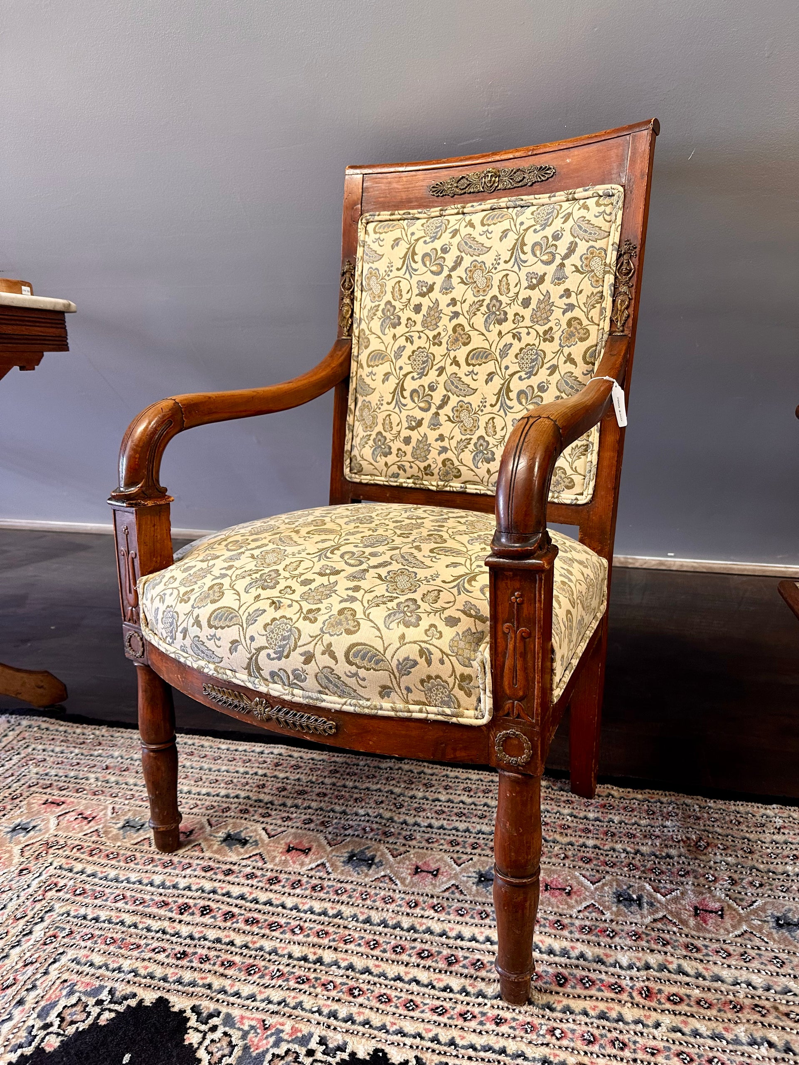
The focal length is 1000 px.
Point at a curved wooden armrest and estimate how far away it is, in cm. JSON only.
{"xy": [207, 412], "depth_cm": 139.1}
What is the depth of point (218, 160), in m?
2.005
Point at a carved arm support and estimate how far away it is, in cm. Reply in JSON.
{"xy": [534, 570], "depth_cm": 102.2}
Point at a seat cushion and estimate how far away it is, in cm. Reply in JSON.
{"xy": [359, 608], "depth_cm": 112.2}
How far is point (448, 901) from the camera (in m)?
1.327
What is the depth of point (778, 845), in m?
1.440
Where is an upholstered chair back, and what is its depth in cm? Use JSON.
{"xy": [475, 335], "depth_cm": 152.4}
